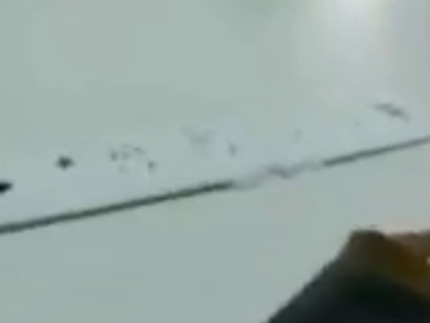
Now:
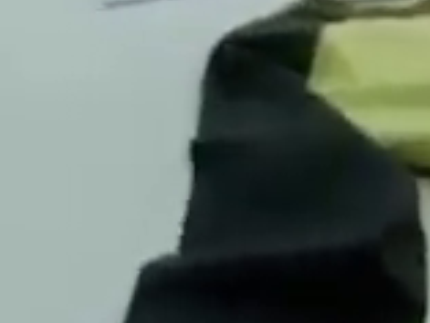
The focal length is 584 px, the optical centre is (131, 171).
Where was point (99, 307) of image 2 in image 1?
out of view
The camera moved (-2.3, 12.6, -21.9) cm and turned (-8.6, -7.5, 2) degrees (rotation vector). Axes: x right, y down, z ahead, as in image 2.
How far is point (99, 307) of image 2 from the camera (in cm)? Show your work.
Match in image 1: out of view, so can't triangulate
Estimated depth ≈ 22.5 cm
